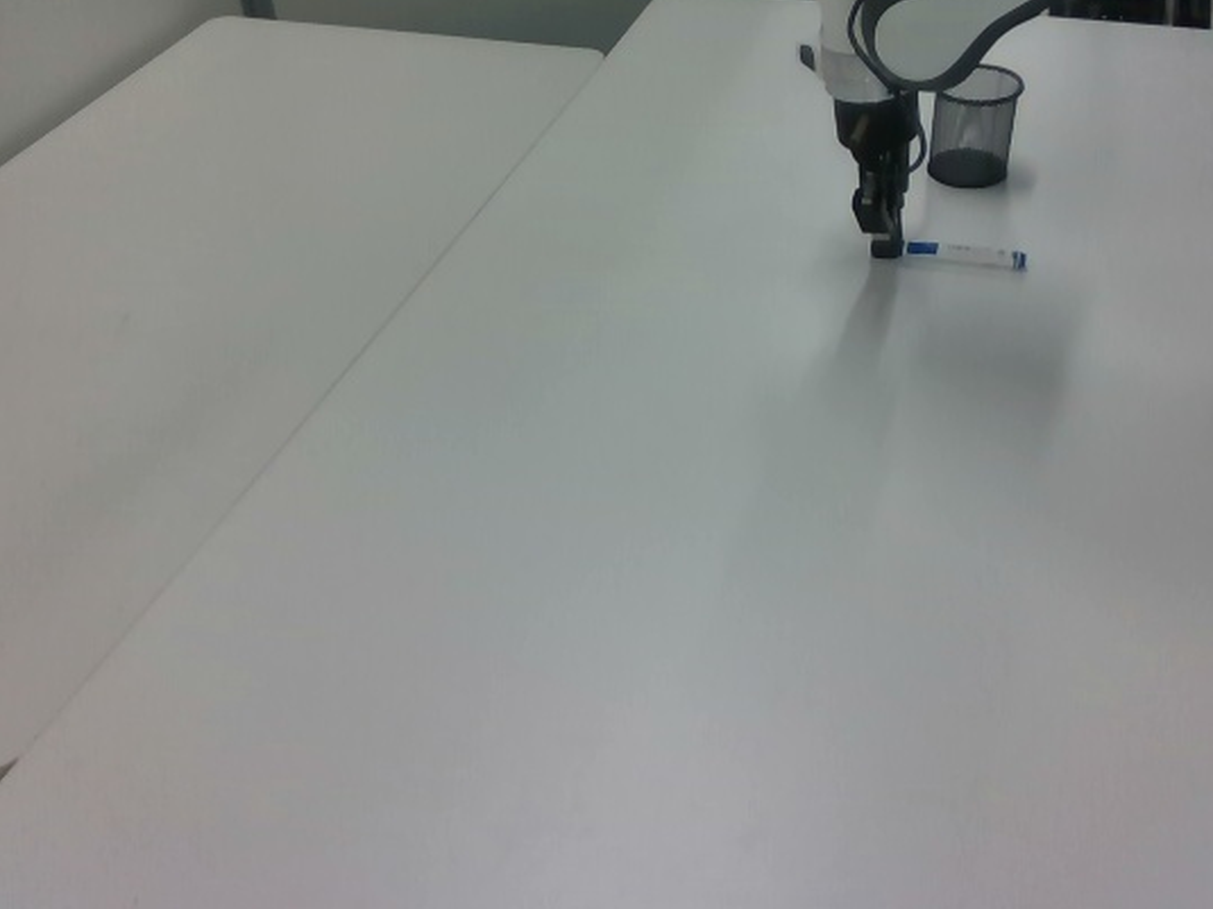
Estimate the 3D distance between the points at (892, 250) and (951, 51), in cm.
30.9
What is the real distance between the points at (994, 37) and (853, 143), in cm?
22.9
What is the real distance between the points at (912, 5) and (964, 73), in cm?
6.9
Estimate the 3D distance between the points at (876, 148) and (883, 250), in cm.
12.1
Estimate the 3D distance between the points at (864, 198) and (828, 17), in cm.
16.7
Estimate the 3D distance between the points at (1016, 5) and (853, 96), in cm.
21.6
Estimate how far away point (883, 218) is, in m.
1.265
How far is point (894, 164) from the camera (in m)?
1.269
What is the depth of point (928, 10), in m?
1.036
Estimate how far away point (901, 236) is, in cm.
135.1
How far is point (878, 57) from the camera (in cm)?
108.2
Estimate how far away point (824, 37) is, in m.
1.202
